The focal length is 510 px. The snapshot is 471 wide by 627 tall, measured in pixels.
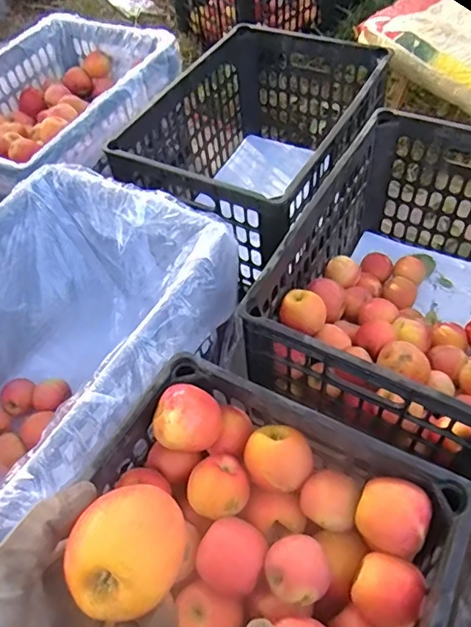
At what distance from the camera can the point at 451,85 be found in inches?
39.49

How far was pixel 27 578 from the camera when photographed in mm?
260

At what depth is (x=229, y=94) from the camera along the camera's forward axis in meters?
1.152

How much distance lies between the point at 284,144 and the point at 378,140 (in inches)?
17.16

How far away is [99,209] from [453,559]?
65.0 centimetres

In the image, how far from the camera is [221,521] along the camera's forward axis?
1.695 feet

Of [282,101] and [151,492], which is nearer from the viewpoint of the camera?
[151,492]

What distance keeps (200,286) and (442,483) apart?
0.365 metres

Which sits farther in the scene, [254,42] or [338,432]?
[254,42]

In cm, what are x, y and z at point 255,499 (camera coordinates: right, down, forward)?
(2.2, 20.2, 55.2)

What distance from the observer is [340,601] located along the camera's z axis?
0.507 metres

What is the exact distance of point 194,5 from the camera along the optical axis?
1.571 meters

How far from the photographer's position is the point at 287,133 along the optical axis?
4.147 ft

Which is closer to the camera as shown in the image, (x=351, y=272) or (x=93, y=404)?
(x=93, y=404)

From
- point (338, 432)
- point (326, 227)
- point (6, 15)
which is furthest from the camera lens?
point (6, 15)

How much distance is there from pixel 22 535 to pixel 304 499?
12.94 inches

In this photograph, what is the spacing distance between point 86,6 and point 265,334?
5.760ft

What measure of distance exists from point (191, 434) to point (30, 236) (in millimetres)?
470

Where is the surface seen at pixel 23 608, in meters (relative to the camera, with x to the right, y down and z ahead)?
(-0.106, 0.148, 0.254)

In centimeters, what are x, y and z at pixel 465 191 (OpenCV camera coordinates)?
(40.0, -21.2, 88.5)

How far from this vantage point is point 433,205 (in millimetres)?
946

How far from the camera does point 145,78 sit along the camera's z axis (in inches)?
41.61

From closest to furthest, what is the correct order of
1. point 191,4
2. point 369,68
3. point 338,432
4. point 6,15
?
1. point 338,432
2. point 369,68
3. point 191,4
4. point 6,15
